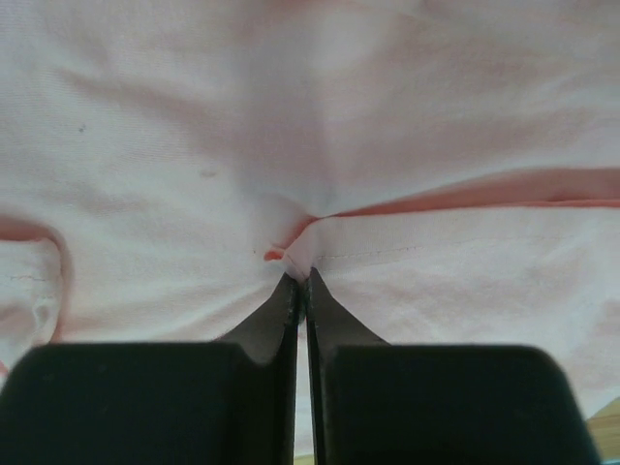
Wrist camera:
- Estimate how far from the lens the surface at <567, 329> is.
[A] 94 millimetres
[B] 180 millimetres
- B
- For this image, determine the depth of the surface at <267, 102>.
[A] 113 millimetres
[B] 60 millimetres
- A
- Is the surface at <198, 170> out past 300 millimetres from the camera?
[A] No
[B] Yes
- A
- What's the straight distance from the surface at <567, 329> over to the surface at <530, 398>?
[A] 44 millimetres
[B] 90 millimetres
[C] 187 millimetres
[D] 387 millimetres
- C
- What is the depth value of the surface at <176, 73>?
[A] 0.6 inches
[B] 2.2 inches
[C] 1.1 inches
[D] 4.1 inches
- D
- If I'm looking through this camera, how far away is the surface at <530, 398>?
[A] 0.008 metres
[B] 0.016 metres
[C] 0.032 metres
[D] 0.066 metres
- C
